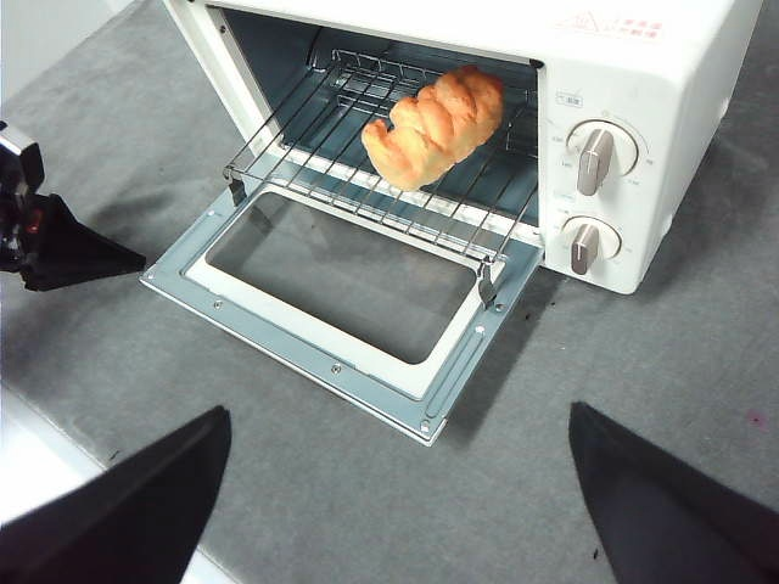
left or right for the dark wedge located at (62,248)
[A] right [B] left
B
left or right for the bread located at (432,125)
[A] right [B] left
A
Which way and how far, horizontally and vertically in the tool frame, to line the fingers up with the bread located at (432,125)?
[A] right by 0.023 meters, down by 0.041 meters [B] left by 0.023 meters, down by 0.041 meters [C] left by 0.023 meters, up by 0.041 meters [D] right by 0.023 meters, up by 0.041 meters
D
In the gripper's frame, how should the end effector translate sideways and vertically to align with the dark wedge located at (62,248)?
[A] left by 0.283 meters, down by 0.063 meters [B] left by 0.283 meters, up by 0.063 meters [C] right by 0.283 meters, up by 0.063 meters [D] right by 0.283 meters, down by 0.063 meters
A
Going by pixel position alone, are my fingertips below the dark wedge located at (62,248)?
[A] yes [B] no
A
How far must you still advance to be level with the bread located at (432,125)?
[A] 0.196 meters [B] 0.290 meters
B
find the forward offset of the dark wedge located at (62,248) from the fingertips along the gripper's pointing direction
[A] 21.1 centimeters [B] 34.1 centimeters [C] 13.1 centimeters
B
